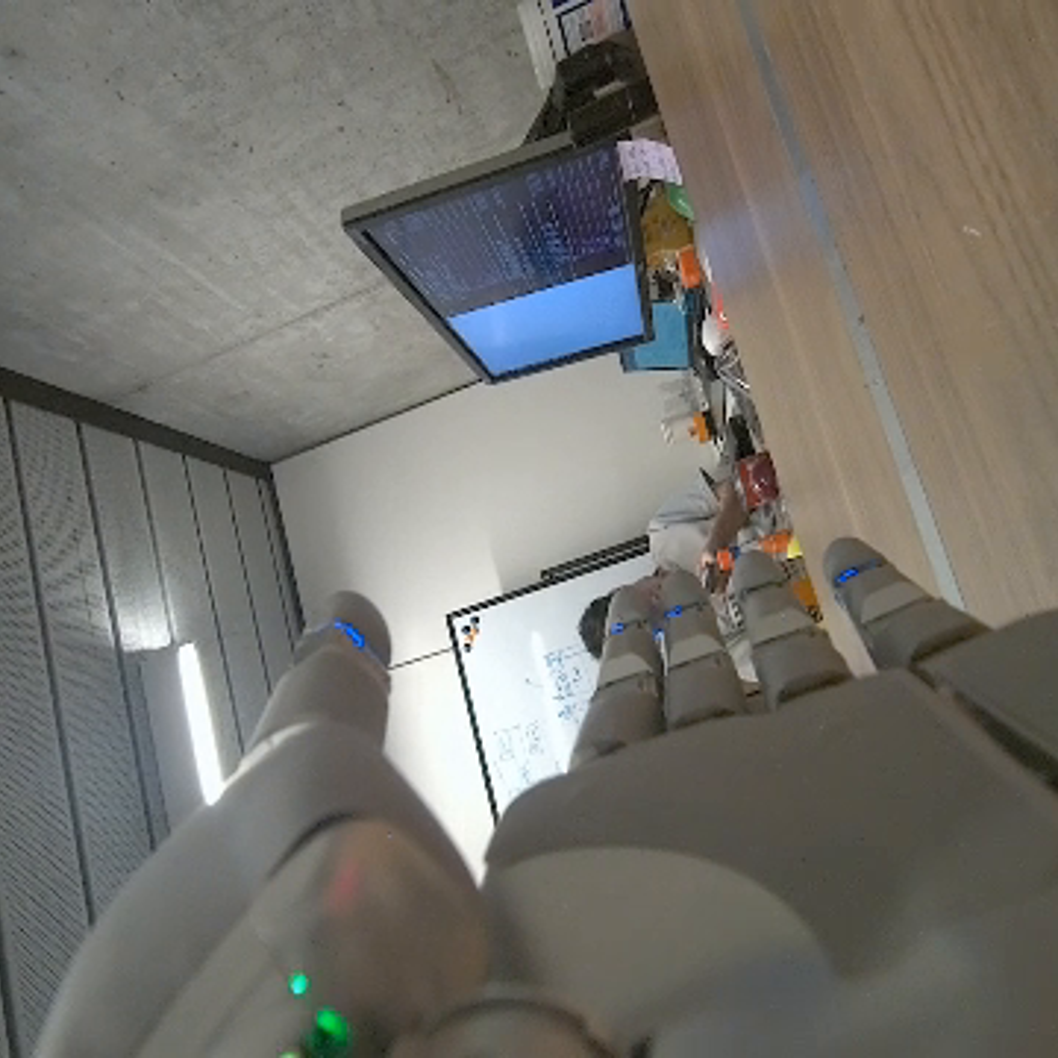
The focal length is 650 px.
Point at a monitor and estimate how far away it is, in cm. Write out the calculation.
Pixel: (498, 239)
Edges: (413, 301), (636, 226)
Size in the image = sqrt((636 - 413)**2 + (301 - 226)**2) = 235 px
Actual size ~ 36.0 cm
Distance from the camera = focal length * actual size / size in the image = 650 * 36.0 / 235 = 99.6 cm
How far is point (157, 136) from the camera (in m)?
1.180
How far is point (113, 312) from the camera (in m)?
1.574
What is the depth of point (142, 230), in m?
1.369
